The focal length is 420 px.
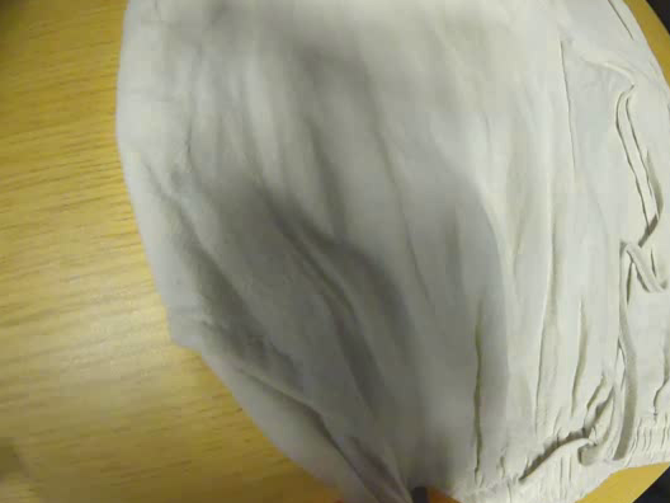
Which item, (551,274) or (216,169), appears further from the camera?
(551,274)

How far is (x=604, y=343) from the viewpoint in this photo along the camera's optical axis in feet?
0.557

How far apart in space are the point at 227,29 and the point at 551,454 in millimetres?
240

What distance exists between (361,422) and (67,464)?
0.103 metres

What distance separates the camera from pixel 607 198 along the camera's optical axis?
193mm

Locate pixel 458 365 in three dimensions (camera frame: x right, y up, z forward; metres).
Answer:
(0.043, -0.045, 0.133)

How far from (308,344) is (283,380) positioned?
0.014 meters

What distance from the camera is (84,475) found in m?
0.097

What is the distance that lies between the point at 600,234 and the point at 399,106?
0.132 m

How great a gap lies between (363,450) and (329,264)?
66 mm

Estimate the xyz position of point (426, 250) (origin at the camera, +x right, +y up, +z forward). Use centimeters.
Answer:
(3.1, 0.1, 13.6)

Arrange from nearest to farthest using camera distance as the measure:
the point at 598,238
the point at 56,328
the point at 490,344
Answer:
the point at 56,328
the point at 490,344
the point at 598,238

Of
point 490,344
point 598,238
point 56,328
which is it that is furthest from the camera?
point 598,238

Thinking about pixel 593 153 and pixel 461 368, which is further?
pixel 593 153

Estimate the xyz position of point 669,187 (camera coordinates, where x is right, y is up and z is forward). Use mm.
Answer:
(248, 69, 231)

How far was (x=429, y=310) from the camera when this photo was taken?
13.2 centimetres

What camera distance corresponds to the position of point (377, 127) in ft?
0.450

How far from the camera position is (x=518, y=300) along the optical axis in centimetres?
15.0

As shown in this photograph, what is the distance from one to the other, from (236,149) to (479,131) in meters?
0.098

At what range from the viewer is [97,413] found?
0.104 m

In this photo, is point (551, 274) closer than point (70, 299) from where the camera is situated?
No

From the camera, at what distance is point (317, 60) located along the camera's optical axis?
13.4cm

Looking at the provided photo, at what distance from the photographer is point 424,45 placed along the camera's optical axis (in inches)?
6.03
